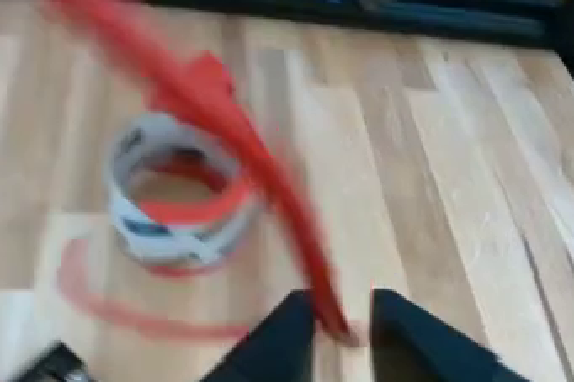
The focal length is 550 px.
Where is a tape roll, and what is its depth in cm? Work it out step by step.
Location: (177, 234)
Edges: (113, 143), (229, 251)
Apparent span = sqrt((229 - 113)^2 + (251 - 143)^2) = 158 px
True span: about 8.8 cm
Distance = focal length * true span / apparent span = 550 * 8.8 / 158 = 30.6 cm
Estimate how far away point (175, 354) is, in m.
0.288
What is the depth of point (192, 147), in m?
0.343
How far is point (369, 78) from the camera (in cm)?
46.1
